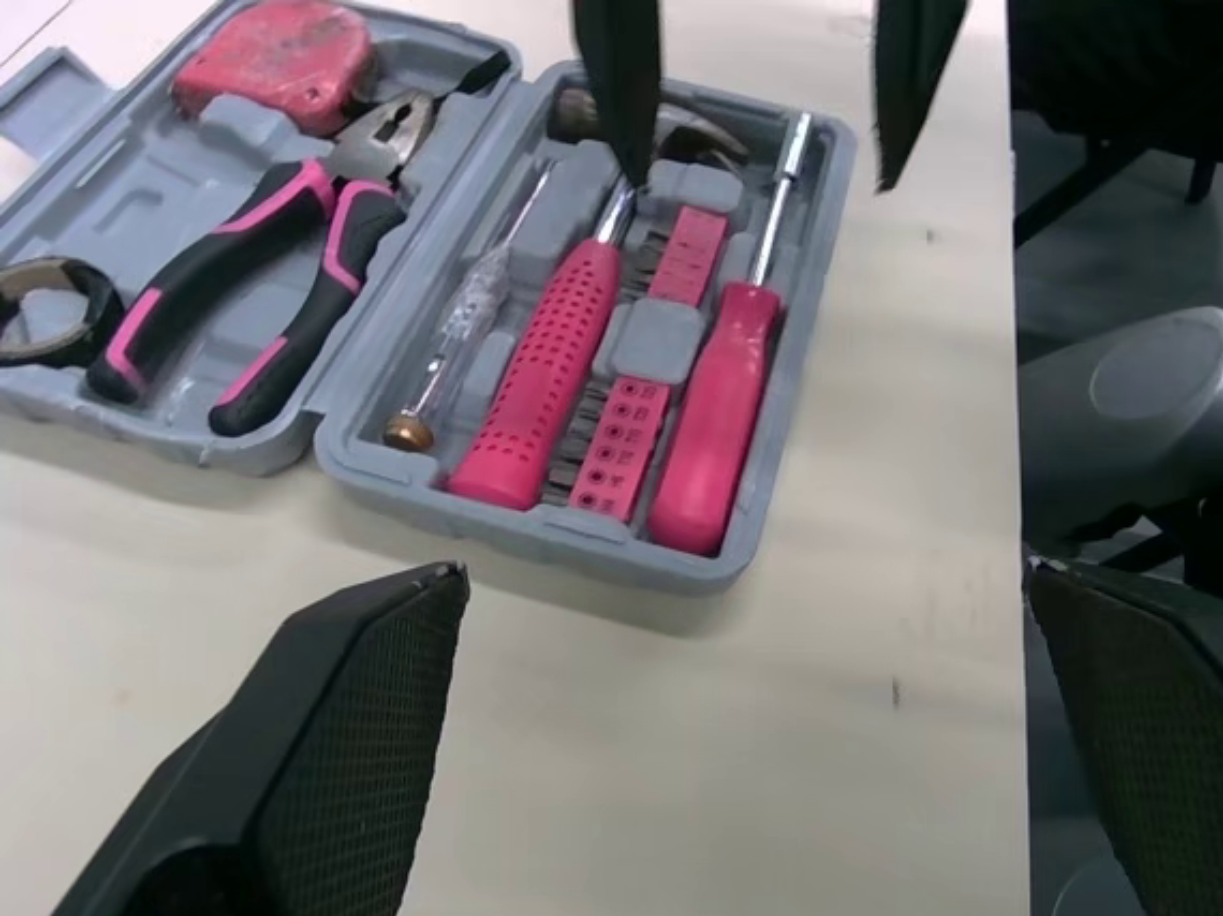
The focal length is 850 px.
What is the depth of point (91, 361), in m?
0.236
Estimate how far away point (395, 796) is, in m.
0.079
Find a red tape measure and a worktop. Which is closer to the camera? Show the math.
Red tape measure: at (271, 48), depth ~ 30.1 cm
Worktop: at (709, 859), depth ~ 19.3 cm
Compare the depths: 19.3 < 30.1
Closer: worktop
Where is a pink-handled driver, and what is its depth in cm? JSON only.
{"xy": [717, 408], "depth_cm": 23.3}
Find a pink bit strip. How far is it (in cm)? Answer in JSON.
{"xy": [621, 440], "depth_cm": 23.1}
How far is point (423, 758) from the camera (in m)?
0.088
